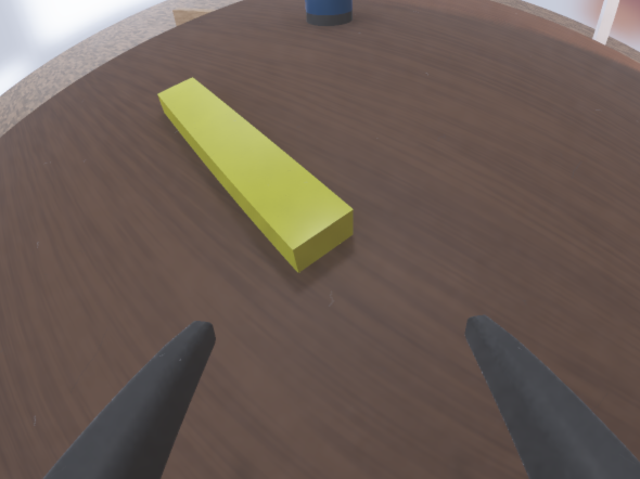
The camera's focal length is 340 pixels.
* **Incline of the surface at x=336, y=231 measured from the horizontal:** 90°
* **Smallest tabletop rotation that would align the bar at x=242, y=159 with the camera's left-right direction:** 52°
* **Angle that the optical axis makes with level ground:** 54°
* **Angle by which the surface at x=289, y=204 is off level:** 0°
